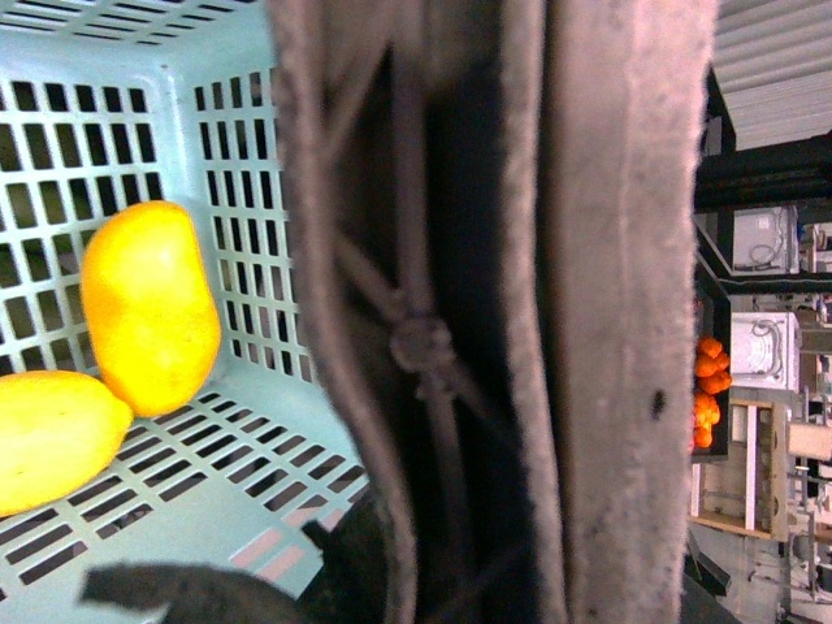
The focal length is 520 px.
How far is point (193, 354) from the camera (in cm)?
27.2
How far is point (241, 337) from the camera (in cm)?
32.9
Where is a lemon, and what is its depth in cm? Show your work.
Position in the image: (151, 315)
Opposite edges: (122, 211), (175, 408)
Span in pixels = sqrt((175 - 122)^2 + (408 - 211)^2) = 204 px
Physical span ≈ 10.5 cm
Depth = focal length * physical span / span in pixels = 520 * 10.5 / 204 = 26.8 cm
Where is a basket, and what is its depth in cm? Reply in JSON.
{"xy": [134, 100], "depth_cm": 27.9}
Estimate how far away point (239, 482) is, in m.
0.258
